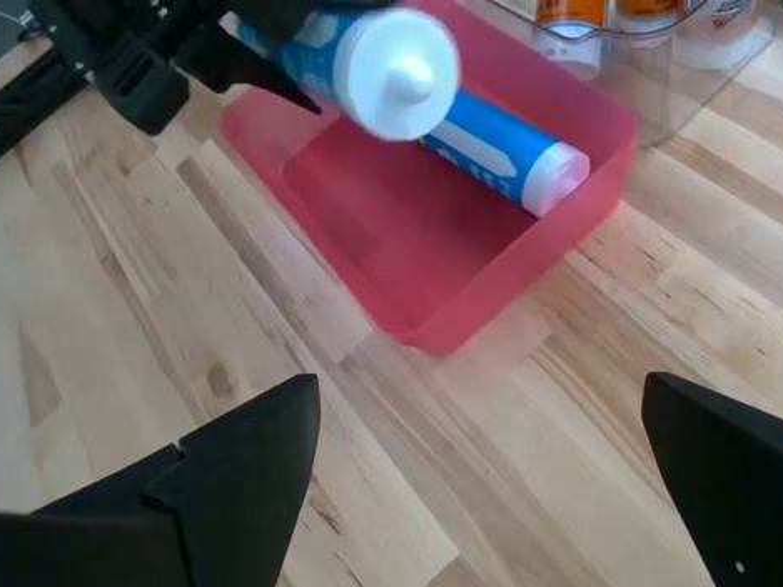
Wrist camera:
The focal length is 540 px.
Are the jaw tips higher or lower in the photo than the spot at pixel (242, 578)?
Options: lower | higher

higher

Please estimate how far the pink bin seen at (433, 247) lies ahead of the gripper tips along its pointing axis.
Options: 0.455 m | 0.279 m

0.279 m

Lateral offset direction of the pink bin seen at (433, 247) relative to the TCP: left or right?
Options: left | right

left

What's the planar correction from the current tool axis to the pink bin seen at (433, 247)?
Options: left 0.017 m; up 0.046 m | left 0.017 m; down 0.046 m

left 0.017 m; down 0.046 m

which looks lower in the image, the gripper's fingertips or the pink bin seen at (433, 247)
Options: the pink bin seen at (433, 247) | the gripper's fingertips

the gripper's fingertips

